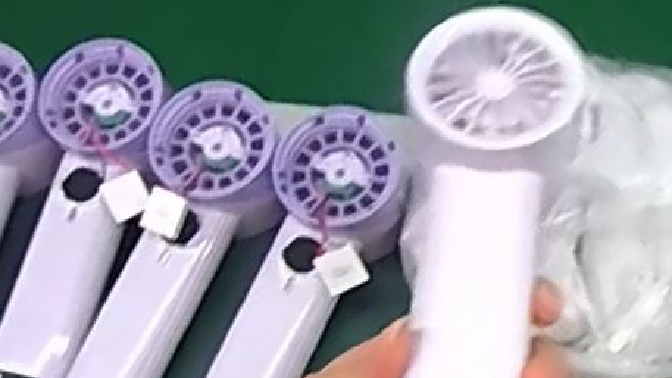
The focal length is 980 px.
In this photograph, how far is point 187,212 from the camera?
0.480m

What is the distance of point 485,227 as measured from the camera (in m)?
0.331

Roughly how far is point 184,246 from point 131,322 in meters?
0.045

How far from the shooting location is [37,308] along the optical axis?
0.491 meters

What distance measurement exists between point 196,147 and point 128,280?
74 mm

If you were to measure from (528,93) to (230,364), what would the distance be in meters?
0.201

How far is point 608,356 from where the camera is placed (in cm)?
43.7

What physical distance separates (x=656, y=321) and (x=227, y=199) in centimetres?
21.5

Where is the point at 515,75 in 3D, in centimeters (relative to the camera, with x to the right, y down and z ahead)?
(6.6, -4.1, 35.7)

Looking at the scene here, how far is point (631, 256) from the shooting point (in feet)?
1.499

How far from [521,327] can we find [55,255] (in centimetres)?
27.0

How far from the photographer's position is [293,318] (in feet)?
1.537

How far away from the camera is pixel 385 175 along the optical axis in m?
0.480

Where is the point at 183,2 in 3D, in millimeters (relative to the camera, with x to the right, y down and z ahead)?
(-132, -161, 885)

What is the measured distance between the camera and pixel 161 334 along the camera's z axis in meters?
0.481

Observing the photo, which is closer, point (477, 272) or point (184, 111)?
point (477, 272)

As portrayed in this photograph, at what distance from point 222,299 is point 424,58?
7.26 inches

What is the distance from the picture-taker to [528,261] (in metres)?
0.329

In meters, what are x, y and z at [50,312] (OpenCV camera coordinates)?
(-0.140, 0.061, 0.490)
